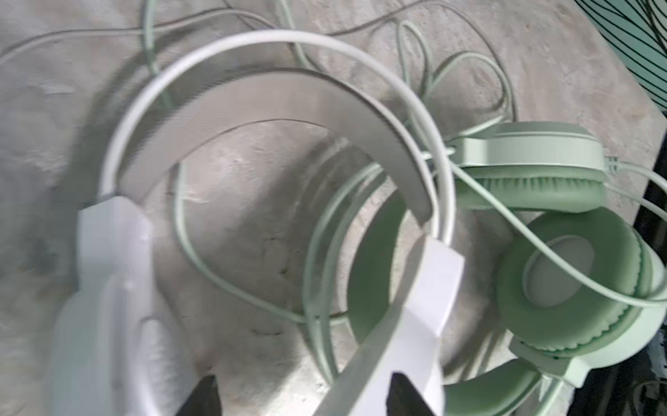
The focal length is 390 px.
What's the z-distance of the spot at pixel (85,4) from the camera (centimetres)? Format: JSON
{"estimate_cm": 22.0}

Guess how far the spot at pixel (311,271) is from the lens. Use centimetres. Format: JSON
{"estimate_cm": 25.3}

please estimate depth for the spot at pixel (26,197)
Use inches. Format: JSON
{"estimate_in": 7.7}

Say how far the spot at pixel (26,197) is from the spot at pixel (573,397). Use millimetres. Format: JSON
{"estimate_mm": 420}

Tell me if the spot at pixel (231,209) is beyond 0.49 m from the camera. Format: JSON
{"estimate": false}

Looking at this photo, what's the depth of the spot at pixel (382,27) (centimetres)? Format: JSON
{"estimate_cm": 32.0}

